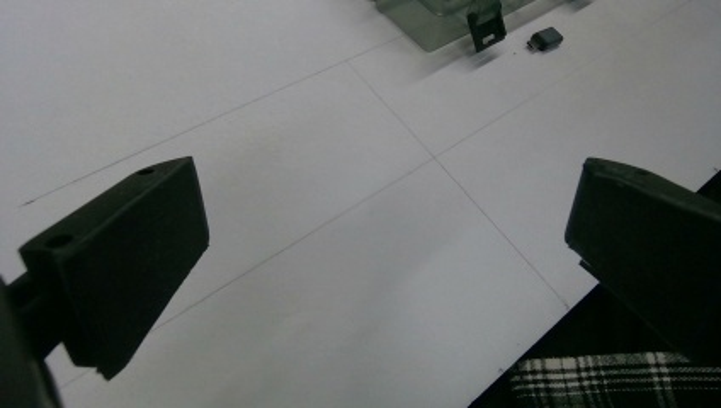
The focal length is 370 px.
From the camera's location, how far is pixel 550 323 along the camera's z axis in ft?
0.603

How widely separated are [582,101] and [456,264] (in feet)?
0.517

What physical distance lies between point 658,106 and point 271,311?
0.292 meters

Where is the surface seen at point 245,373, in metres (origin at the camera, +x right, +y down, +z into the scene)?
(-0.050, 0.074, 0.161)

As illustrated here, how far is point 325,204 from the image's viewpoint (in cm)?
20.1

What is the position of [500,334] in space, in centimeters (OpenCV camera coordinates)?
(6.9, 6.3, 18.0)

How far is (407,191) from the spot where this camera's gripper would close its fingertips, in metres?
0.105

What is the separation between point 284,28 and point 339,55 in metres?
0.045

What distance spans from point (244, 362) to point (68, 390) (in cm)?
7.0

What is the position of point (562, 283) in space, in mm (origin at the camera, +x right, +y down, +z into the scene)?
(106, 42, 194)

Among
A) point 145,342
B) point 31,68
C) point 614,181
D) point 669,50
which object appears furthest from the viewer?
point 669,50

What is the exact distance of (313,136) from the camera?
0.221 m

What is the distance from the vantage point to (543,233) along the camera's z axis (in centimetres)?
20.6

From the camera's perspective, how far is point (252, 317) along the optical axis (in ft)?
0.564

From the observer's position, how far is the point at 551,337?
7.12 inches

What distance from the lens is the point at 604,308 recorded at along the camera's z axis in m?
0.188

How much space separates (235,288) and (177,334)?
0.102 ft

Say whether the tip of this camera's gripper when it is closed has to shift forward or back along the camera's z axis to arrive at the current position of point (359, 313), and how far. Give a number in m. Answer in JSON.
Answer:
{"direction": "forward", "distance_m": 0.070}

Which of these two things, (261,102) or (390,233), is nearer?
(390,233)

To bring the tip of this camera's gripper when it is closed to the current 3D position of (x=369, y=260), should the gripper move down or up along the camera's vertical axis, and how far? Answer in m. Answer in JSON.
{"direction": "down", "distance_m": 0.034}

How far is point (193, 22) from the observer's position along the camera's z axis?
0.253 meters

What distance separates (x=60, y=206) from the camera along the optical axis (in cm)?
18.6

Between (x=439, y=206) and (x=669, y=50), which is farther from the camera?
(x=669, y=50)

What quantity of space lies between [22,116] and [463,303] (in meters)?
0.263

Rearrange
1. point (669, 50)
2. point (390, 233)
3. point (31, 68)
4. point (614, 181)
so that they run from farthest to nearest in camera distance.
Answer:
point (669, 50), point (31, 68), point (390, 233), point (614, 181)

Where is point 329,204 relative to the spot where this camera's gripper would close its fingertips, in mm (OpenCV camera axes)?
(-22, 5, 94)

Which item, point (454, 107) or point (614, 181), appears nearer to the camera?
point (614, 181)
